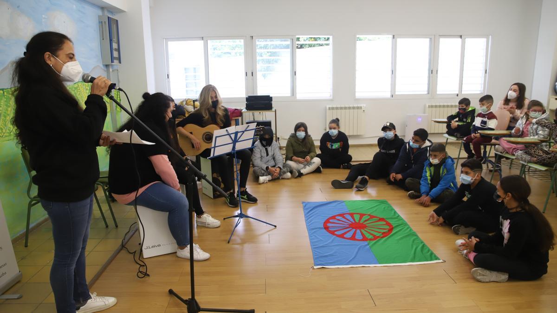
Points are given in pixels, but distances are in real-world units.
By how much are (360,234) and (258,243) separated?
944 millimetres

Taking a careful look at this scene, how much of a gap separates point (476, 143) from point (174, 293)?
473 centimetres

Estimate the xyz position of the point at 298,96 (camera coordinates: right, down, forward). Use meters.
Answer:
(0.39, -1.19, 7.46)

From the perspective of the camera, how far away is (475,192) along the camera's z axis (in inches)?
134

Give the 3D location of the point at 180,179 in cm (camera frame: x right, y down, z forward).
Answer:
(-91, 21, 354)

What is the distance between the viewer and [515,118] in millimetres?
5781

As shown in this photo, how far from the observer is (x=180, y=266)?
9.80 feet

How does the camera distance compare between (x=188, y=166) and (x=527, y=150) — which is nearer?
(x=188, y=166)

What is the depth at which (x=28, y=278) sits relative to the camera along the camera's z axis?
2805mm

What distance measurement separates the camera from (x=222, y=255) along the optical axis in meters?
3.17

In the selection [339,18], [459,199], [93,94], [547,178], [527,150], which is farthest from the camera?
[339,18]

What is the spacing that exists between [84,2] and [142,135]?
2.64 meters

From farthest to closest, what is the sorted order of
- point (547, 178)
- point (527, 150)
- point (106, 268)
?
point (547, 178), point (527, 150), point (106, 268)

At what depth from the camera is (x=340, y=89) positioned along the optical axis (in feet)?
24.4

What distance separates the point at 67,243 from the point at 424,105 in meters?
7.08

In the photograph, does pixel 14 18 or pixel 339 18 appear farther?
pixel 339 18

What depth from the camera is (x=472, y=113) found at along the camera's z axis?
237 inches

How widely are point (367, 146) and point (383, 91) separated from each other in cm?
113

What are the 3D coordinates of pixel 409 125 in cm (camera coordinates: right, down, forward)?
(258, -61, 750)

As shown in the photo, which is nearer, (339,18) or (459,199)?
(459,199)

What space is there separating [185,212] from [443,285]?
1.98 m

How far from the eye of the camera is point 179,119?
5.63m

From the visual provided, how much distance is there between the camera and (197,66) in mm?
7312
